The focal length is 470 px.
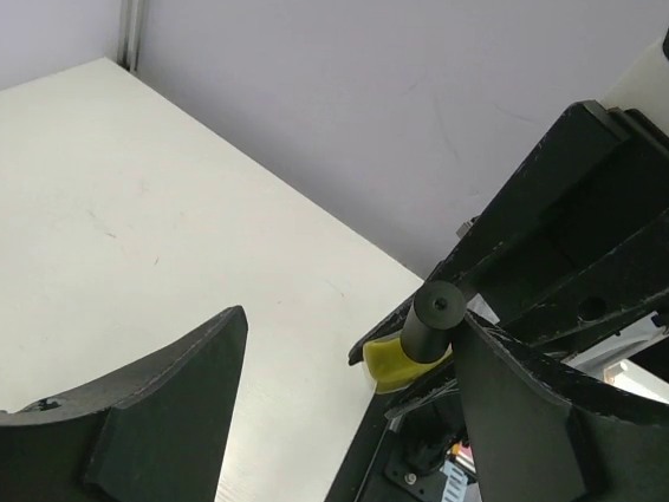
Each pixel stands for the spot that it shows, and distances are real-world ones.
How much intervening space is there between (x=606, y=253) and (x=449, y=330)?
77mm

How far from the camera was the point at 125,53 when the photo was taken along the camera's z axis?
34.38 inches

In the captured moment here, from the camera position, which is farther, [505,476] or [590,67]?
[590,67]

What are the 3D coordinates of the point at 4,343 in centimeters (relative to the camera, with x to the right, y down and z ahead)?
(-34.8, 9.7, 49.6)

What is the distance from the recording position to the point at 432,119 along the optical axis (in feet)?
2.326

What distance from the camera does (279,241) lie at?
74.1cm

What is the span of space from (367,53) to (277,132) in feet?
0.749

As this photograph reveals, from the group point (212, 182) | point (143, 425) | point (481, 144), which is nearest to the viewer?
point (143, 425)

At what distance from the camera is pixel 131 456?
7.3cm

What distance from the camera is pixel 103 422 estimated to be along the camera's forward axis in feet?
0.215

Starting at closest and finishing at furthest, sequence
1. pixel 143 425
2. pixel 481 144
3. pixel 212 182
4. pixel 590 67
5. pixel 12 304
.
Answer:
pixel 143 425 → pixel 12 304 → pixel 590 67 → pixel 481 144 → pixel 212 182

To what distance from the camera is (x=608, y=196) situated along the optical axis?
16.1 centimetres

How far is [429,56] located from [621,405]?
2.187 ft

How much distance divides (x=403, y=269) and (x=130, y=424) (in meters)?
0.758

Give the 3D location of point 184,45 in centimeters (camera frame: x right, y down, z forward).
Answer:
(-26.1, -36.0, 82.8)

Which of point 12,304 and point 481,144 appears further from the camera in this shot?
point 481,144

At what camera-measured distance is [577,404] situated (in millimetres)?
71

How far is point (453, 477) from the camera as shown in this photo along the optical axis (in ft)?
1.972

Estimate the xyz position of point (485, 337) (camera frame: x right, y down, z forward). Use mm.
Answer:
(37, 21, 111)

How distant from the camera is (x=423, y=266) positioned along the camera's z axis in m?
0.869

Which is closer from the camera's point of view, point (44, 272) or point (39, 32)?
point (44, 272)

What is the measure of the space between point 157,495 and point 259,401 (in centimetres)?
50.9

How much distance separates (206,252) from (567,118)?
22.85 inches
